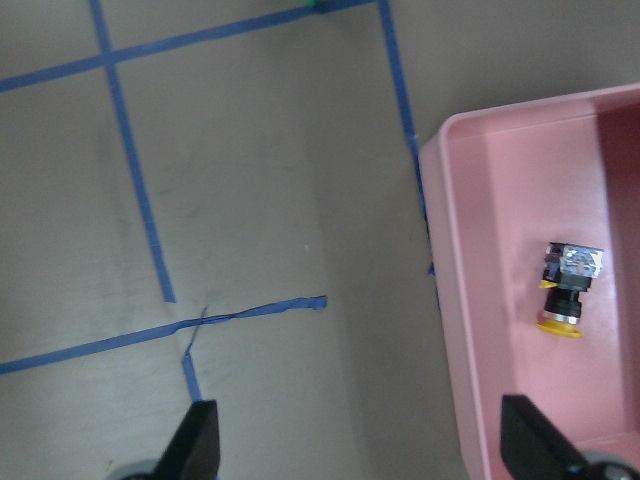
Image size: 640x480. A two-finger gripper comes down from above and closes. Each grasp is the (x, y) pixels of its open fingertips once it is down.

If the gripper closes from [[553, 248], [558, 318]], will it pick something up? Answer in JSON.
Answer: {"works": false, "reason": "too_narrow"}

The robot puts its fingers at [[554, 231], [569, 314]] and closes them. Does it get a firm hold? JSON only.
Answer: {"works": false, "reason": "finger_hits_object"}

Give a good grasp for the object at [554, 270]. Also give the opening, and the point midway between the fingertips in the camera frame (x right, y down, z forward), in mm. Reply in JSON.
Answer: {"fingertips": [[524, 275], [586, 293]], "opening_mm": 59, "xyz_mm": [207, 38, 410]}

